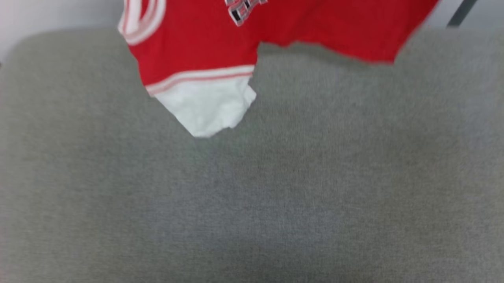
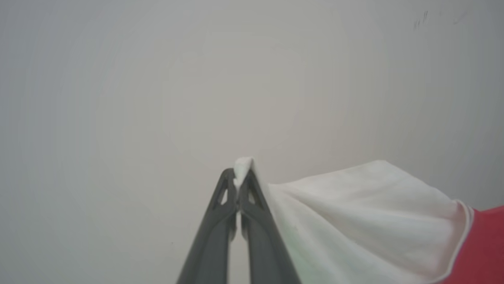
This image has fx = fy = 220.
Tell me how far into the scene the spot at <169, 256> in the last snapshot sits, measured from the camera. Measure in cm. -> 36.1 centimeters
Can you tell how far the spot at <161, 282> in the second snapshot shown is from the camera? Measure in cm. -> 36.0 centimeters
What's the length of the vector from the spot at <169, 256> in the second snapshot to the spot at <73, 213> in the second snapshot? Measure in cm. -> 18.0 centimeters
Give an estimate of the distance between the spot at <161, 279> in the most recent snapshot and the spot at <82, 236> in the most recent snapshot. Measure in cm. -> 15.2 centimeters
